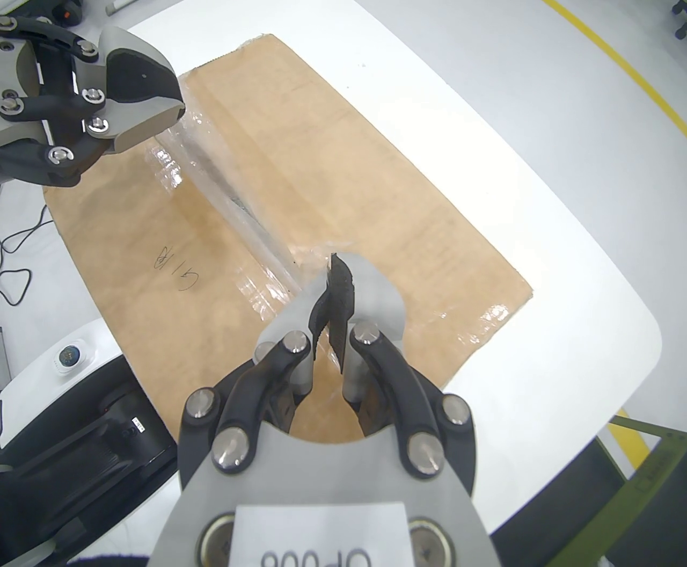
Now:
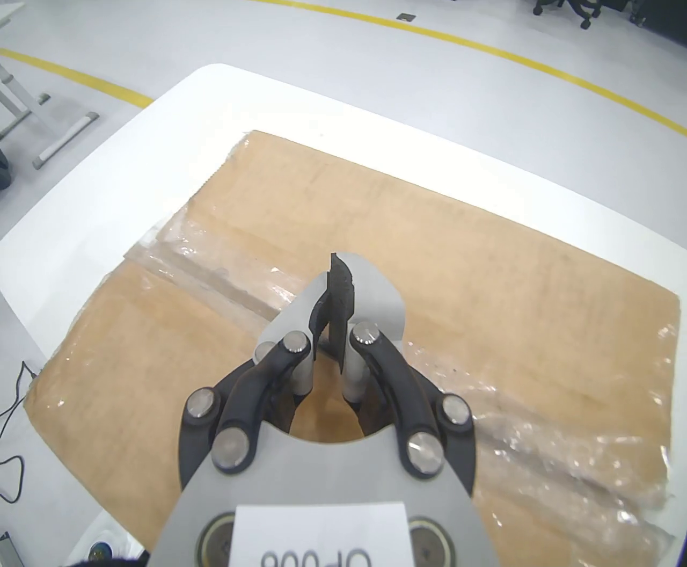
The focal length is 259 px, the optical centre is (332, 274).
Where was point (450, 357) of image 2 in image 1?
[319, 247]
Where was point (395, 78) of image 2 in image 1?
[495, 38]
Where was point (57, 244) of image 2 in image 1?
hidden
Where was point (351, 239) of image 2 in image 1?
[297, 143]
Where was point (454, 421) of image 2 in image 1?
on the gripper
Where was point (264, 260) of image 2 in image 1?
[228, 135]
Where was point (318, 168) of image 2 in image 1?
[303, 79]
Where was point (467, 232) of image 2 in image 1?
[389, 171]
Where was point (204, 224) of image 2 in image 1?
[197, 94]
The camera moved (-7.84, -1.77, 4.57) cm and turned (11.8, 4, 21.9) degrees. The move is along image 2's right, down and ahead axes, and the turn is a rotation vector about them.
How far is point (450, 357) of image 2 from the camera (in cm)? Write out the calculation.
In image 1: (319, 247)
Lens distortion: small
With the camera's turn undone = (319, 247) rotated by (-11.8, -4, -21.9) degrees = (302, 310)
Disparity in x = 302 - 450 = -148 px
Pixels from centre = 302 - 332 = -30 px
Depth = (focal length * move right - pixels from centre * move ahead) / disparity = (259 * (-7.84) - (-30) * 4.57) / (-148) = (-2030.56 - (-137.1)) / (-148) = -1893.46 / (-148) = 12.8 cm
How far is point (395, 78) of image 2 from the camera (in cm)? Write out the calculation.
In image 1: (495, 38)
Lens distortion: too large to triangulate
Estimated depth ~ 142.0 cm
